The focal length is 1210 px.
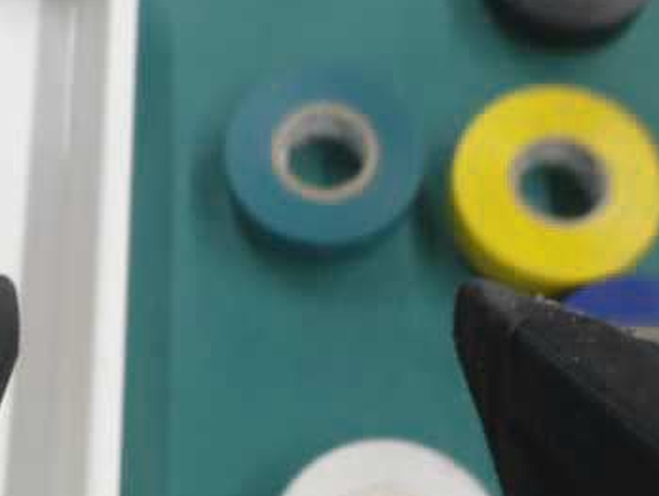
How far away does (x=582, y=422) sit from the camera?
0.405ft

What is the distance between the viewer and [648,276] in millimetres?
423

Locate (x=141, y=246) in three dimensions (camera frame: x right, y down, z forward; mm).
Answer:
(-68, -1, 433)

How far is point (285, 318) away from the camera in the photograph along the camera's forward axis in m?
0.43

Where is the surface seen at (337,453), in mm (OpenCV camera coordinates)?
(2, 66, 387)

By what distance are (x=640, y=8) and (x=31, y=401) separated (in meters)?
0.27

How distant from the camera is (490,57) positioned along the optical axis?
47.5 cm

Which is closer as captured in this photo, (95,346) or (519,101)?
(95,346)

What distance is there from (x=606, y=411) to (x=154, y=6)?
0.39 meters

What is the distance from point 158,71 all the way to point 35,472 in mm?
161

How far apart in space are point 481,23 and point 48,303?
0.659 ft

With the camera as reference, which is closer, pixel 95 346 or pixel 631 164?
pixel 95 346

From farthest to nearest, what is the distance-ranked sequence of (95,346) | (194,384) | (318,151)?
(318,151) → (194,384) → (95,346)

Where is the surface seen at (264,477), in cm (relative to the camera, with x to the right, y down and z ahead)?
(-2.2, 7.7, 40.3)

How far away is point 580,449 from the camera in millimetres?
125

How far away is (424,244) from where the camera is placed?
1.450 ft

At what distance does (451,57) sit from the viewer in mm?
474

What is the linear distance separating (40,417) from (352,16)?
0.20 metres

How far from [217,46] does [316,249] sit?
0.323 feet

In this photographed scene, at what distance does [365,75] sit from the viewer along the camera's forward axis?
0.45 meters

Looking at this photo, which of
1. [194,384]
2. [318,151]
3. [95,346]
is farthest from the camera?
[318,151]

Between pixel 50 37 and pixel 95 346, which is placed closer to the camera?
pixel 95 346

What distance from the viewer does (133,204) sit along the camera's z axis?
17.30 inches
